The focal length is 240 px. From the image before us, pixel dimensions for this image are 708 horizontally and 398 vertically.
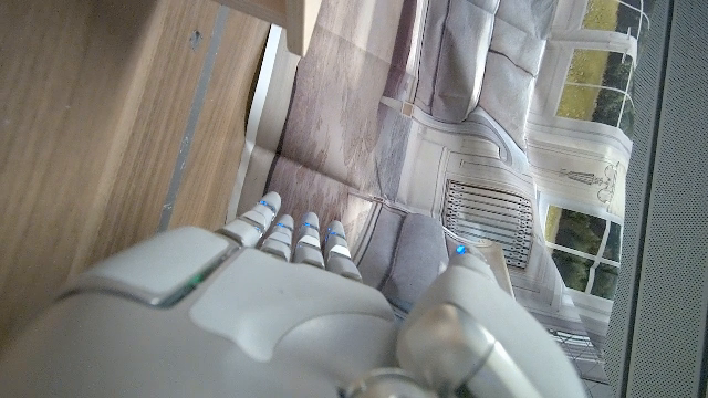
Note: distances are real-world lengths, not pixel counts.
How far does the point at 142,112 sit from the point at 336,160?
31.3cm

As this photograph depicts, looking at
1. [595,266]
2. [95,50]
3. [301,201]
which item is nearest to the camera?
[95,50]

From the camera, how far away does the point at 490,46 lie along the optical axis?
1.876ft

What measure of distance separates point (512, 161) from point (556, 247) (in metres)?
0.24

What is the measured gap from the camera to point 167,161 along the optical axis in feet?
0.74

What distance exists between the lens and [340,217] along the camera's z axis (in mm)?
435

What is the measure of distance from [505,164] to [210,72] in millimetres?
541

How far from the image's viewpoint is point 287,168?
0.44 meters

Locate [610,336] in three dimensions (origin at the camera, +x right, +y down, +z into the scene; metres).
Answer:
(1.162, 0.543, 1.094)

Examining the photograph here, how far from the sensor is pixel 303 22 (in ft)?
0.38

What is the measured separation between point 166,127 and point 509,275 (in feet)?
1.98

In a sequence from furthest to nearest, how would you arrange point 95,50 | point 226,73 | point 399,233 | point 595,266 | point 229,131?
1. point 595,266
2. point 399,233
3. point 229,131
4. point 226,73
5. point 95,50

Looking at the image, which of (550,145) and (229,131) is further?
(550,145)

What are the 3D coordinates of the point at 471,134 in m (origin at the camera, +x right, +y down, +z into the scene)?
(0.261, -0.139, 0.523)

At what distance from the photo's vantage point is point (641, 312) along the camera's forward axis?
102.0 cm

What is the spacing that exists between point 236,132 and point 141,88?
203 mm

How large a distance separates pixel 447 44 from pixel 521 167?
301mm

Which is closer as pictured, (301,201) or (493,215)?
(301,201)

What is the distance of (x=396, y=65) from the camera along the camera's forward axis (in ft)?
1.62

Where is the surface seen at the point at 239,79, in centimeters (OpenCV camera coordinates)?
(-15.1, -16.0, 33.8)

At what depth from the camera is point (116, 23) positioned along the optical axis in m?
0.14

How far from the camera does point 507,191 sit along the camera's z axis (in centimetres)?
50.8
